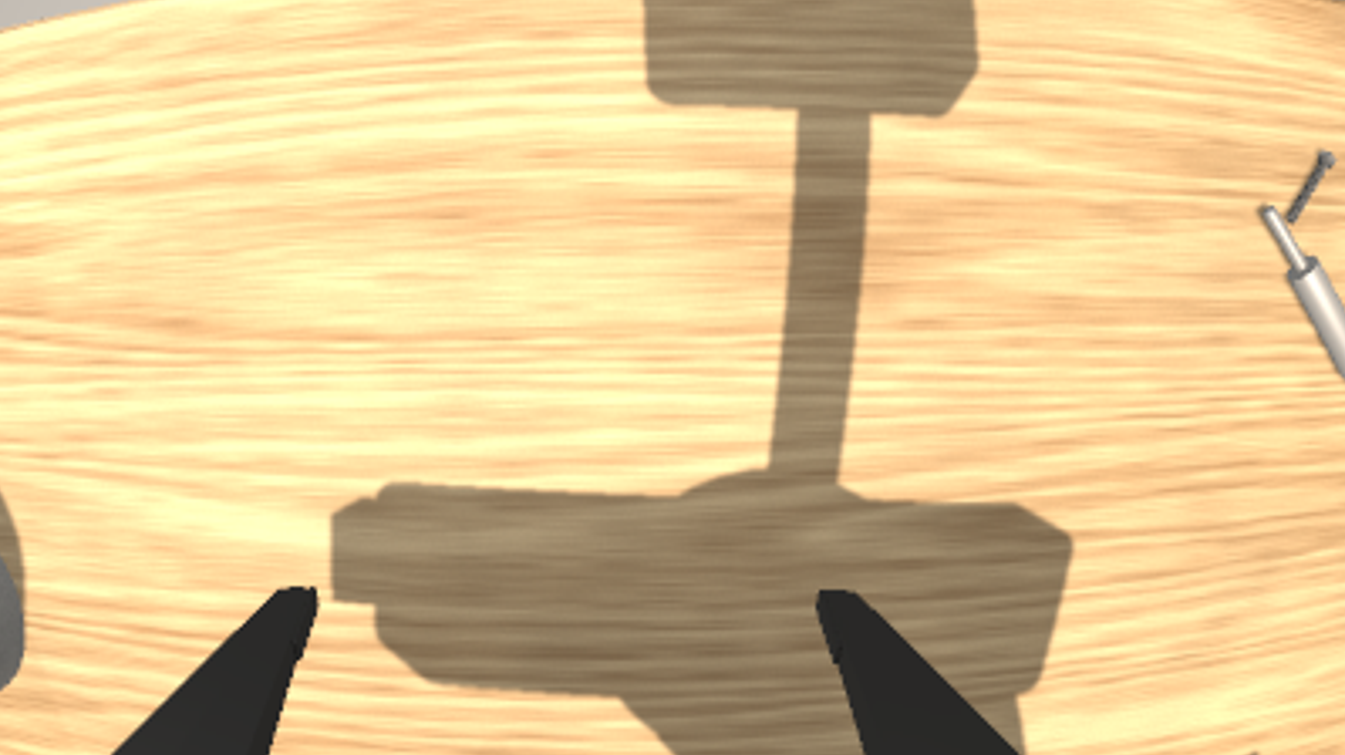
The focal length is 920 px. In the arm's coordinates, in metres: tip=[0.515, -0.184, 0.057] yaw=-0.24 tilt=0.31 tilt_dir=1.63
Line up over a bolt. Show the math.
Bolt: at (1309, 187)
Going straight down, the gripper lands at: (582, 543)
Offset right in the picture ≈ 0.176 m
Offset up in the picture ≈ 0.087 m
Picture right, in the arm's axes = (cos(yaw), sin(yaw)) = (cos(-0.24), sin(-0.24)) = (0.971, -0.238)
Picture up, in the arm's axes = (-sin(yaw), cos(yaw)) = (0.238, 0.971)
Move = offset right · picture right + offset up · picture up = 0.176 · (0.971, -0.238) + 0.087 · (0.238, 0.971) = (0.192, 0.043) m
Goal = tip + move = (0.515, -0.184) + (0.192, 0.043) = (0.707, -0.141) m
Distance to move = √(0.192² + 0.043²) = 0.197 m
Lined up to begin with (within 0.02 m)? 0.197 ≥ 0.02, so no
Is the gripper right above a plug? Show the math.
Plug: at (1323, 308)
Going straight down, the gripper lands at: (582, 543)
Offset right in the picture ≈ 0.178 m
Offset up in the picture ≈ 0.058 m
Picture right, in the arm's axes = (cos(yaw), sin(yaw)) = (cos(-0.24), sin(-0.24)) = (0.971, -0.238)
Picture up, in the arm's axes = (-sin(yaw), cos(yaw)) = (0.238, 0.971)
Move = offset right · picture right + offset up · picture up = 0.178 · (0.971, -0.238) + 0.058 · (0.238, 0.971) = (0.187, 0.014) m
Goal = tip + move = (0.515, -0.184) + (0.187, 0.014) = (0.702, -0.170) m
Distance to move = √(0.187² + 0.014²) = 0.188 m
Lined up (within 0.02 m)? 0.188 ≥ 0.02, so no
